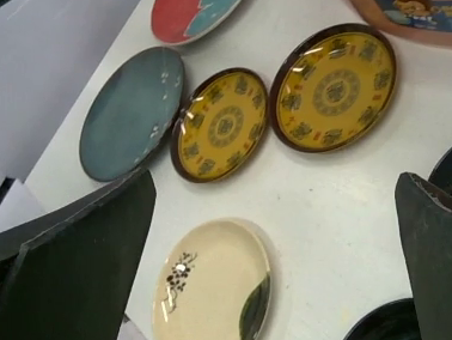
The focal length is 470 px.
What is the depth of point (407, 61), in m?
0.462
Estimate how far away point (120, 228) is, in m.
0.119
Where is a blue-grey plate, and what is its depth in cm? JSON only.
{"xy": [133, 111], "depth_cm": 69.0}
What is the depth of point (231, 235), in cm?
48.3
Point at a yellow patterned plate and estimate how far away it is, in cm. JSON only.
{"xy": [333, 87], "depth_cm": 49.7}
